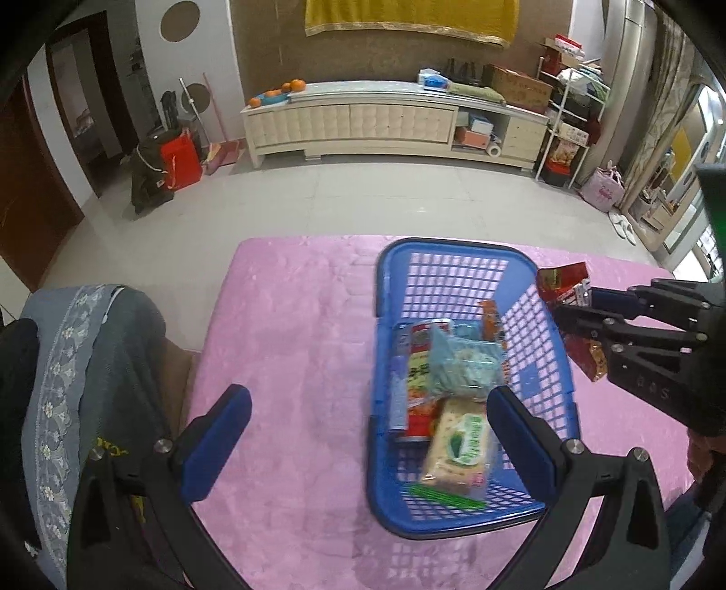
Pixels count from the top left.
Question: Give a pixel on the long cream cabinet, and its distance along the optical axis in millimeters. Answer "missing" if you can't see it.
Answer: 390,123, 1192 mm

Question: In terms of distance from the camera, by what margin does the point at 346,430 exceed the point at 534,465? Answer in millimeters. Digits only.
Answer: 222

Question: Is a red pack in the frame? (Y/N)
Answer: Y

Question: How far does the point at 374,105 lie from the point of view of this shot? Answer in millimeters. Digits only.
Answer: 1099

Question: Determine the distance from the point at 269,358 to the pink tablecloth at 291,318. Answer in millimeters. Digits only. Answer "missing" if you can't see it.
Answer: 62

